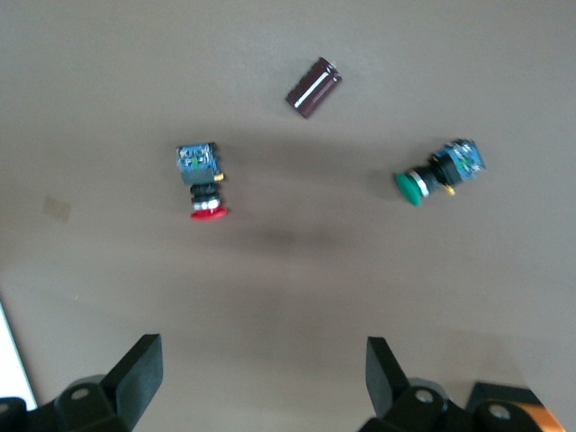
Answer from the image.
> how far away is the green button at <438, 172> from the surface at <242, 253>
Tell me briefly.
Roughly 22.9 centimeters.
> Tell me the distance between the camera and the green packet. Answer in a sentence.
I can't tell, because I don't see any green packet.
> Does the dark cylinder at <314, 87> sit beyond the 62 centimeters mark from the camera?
no
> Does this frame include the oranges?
no
